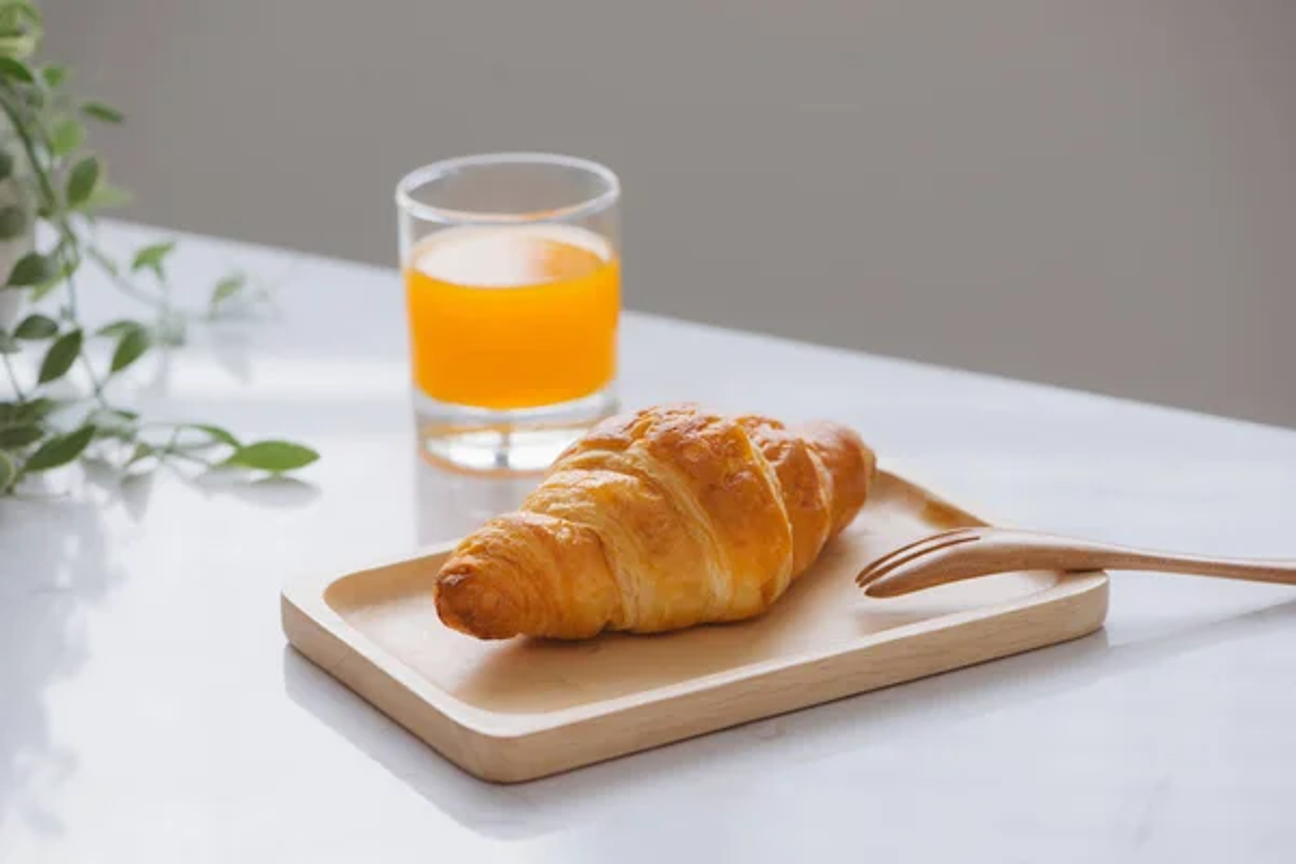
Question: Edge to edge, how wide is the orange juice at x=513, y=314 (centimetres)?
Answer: Close to 7.2 centimetres.

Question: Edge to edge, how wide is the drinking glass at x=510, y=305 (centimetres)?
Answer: Close to 7.3 centimetres.

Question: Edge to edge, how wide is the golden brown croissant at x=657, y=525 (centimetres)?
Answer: Close to 6.4 centimetres.

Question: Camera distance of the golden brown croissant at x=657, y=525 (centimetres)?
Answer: The golden brown croissant at x=657, y=525 sits about 96.0 centimetres away.

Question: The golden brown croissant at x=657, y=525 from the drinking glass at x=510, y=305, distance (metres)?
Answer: approx 0.174 metres

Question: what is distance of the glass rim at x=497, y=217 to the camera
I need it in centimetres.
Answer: Its depth is about 110.4 centimetres.

